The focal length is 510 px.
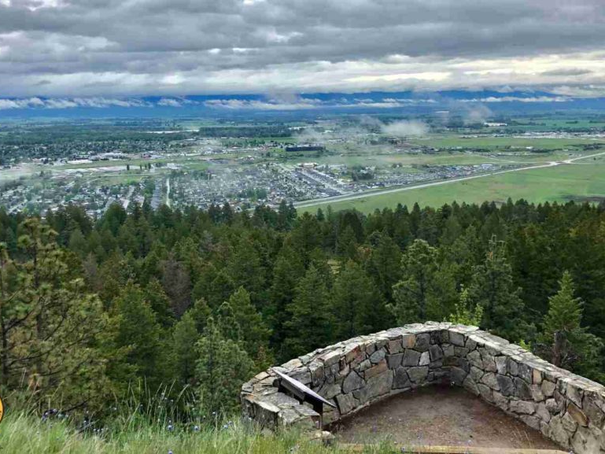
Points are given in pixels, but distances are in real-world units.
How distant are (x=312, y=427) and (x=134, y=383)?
454 inches

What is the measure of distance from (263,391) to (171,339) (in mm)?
17493

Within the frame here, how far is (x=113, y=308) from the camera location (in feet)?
78.9

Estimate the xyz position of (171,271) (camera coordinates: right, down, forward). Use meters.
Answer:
(-9.27, 3.13, 35.69)

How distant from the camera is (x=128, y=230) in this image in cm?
5795

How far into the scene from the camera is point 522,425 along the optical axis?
322 inches

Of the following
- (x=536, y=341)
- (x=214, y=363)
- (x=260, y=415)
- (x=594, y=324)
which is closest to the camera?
(x=260, y=415)

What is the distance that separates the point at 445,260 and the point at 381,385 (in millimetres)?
23138

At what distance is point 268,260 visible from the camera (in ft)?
121

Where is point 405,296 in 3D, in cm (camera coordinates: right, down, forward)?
(439, 297, 2205)

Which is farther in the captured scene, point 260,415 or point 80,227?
point 80,227

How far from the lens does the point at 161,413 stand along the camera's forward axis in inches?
223

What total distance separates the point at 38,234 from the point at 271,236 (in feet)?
123

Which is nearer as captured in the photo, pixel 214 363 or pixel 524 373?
pixel 524 373

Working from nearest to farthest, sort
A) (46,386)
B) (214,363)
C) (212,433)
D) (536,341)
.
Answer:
(212,433) < (46,386) < (214,363) < (536,341)

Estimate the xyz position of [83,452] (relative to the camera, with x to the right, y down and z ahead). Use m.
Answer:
(-1.74, 1.79, 3.96)

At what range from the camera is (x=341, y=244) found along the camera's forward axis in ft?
155

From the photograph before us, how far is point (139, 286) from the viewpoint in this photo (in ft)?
102

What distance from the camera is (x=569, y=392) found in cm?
744

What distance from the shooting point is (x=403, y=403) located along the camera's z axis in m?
8.91

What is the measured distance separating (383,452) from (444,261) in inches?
965

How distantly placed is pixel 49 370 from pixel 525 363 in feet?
31.8

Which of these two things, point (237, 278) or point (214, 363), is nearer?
point (214, 363)
